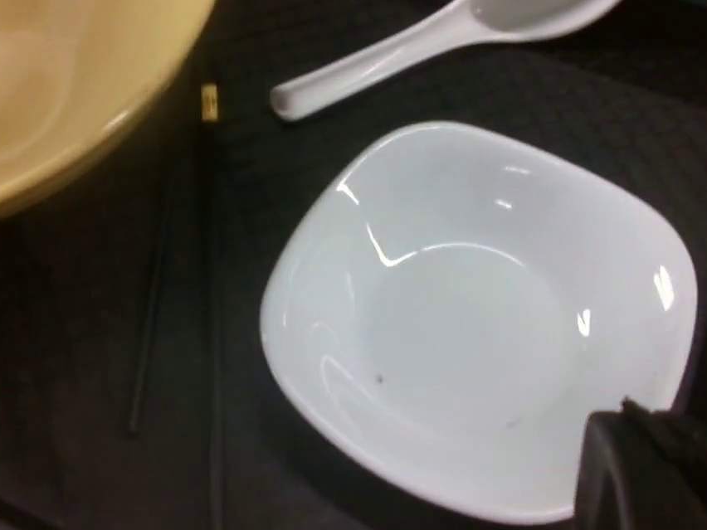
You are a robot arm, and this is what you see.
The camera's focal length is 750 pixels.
Question: Please determine how far apart the spot at (186, 187) and the spot at (275, 352) are. Give it in cm.
Answer: 9.5 centimetres

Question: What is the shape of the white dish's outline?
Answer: A square with rounded corners

Question: Could you work out the distance between the spot at (227, 179) and the spot at (216, 92) in cm?
Answer: 4.3 centimetres

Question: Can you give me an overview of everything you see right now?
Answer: A shiny white dish with nothing in it sits on a dark, textured surface, with a white spoon above it. Part of a yellowish-tan bowl is at the upper left, and thin dark sticks, one with a gold-colored band, lie below it. A dark object, probably part of the gripper, shows at the lower right.

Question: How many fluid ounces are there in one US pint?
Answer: One US pint is 16 US fluid ounces.

Question: Next, the distance between the white plate at (471, 315) and the white spoon at (446, 26). Give it in cm.
Answer: 13.0 centimetres

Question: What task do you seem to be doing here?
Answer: I seem to be handling or arranging tableware on a dark surface.

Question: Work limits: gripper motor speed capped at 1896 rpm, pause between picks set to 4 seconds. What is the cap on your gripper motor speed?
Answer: 1896 rpm

Question: In three-dimensional space, how far apart are the spot at (198, 469) and the spot at (307, 138) in cm?
Answer: 13.9 centimetres

